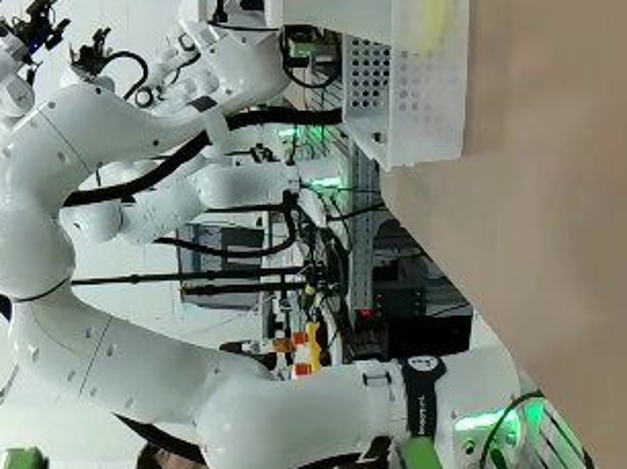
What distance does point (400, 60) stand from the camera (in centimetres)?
65.4

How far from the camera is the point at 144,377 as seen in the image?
2.659ft

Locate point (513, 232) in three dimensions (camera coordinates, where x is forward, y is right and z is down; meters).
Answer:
(0.586, 0.162, -0.003)

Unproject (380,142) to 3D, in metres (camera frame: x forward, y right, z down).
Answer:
(0.772, 0.071, -0.096)

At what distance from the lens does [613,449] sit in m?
0.429

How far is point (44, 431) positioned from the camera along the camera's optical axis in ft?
13.099

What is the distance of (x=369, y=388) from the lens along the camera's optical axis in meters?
0.855

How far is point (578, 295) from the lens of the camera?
1.577 feet

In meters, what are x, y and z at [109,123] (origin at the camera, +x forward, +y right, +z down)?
(0.830, -0.234, -0.131)

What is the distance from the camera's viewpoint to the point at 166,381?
0.817 m

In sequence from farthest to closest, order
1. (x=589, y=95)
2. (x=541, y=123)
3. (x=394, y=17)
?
(x=394, y=17), (x=541, y=123), (x=589, y=95)

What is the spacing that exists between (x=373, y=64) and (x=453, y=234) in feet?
0.734

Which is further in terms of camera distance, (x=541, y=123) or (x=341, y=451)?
(x=341, y=451)

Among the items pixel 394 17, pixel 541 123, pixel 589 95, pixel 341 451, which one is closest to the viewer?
pixel 589 95

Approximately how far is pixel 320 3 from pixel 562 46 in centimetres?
26.6

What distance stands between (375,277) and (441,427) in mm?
1273

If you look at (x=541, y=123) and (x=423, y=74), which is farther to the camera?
(x=423, y=74)

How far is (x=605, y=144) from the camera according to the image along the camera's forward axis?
0.438 metres

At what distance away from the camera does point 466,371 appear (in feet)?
2.881

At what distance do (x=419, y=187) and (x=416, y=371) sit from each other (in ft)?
0.722

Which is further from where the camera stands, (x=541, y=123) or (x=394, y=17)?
(x=394, y=17)

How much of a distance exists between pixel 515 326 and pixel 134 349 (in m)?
0.437

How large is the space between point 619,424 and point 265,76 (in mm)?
595
